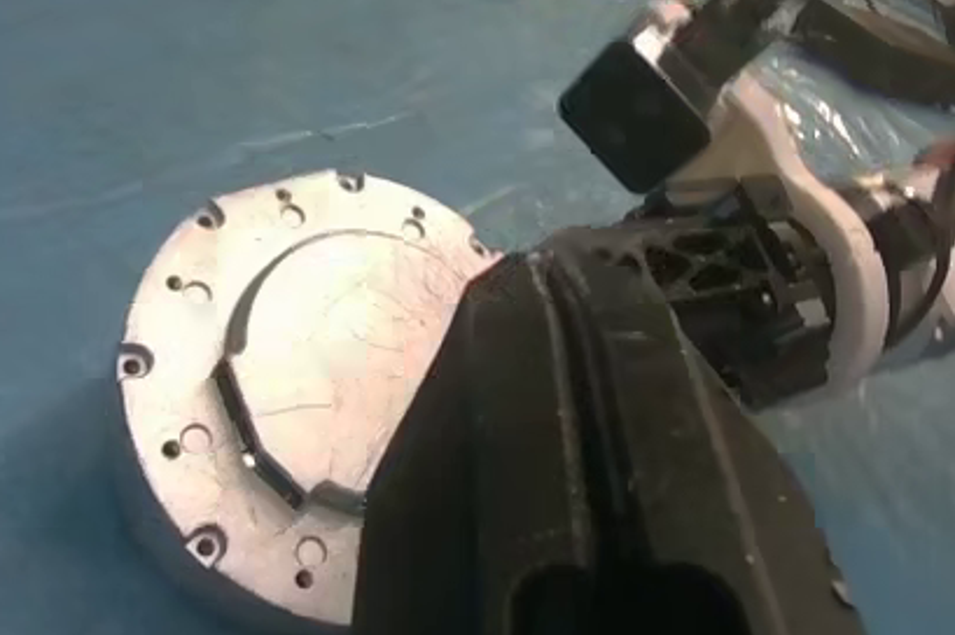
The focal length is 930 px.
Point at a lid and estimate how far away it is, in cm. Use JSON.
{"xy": [318, 351], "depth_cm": 17.8}
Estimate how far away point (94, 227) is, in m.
0.247
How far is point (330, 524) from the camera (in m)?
0.167
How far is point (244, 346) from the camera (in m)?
0.172
